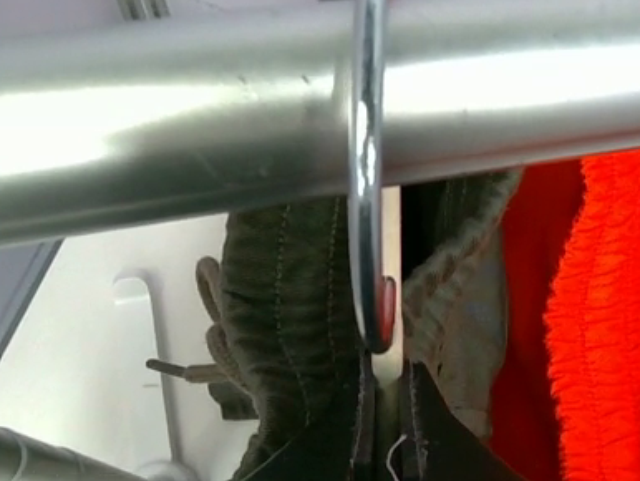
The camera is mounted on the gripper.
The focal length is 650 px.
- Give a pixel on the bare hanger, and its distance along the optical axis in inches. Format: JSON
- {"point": null, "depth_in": null}
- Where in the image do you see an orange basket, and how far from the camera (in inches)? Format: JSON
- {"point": null, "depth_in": null}
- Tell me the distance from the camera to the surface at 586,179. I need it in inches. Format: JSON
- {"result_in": 8.2}
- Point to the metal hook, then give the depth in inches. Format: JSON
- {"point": [362, 140], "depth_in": 2.6}
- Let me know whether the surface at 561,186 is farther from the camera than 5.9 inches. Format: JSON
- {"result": true}
